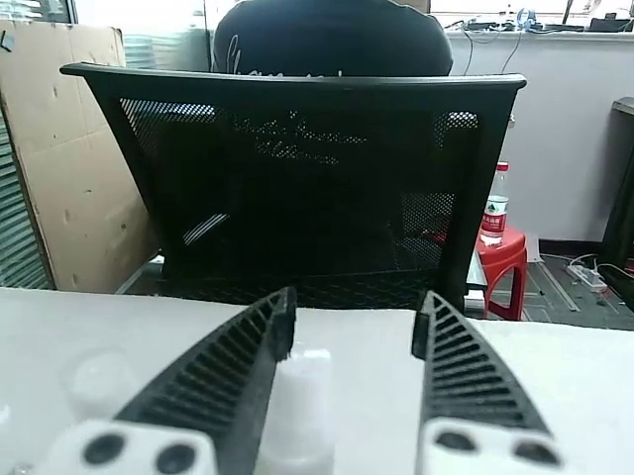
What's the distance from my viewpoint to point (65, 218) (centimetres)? ~94.3 cm
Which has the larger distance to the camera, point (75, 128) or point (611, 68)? point (611, 68)
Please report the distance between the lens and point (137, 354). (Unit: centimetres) ~34.7 cm
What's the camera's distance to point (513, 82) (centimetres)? ~38.1 cm
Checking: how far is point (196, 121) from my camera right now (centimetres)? ~47.3 cm
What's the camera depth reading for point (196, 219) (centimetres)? ~56.8 cm
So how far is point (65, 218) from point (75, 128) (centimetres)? ~19.5 cm
